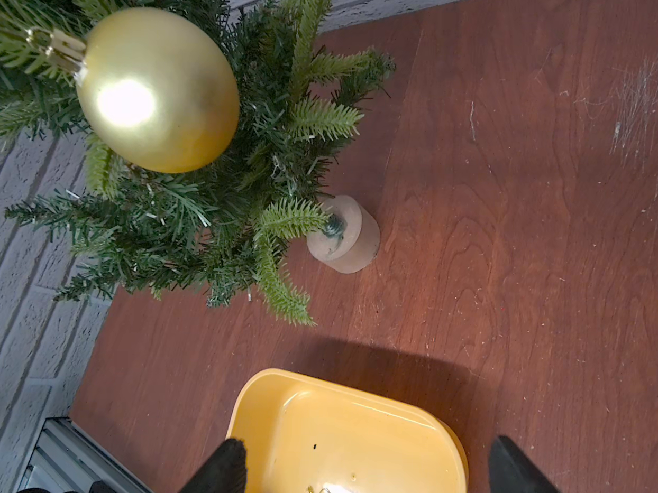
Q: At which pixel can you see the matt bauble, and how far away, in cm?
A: (154, 91), 12.5 centimetres
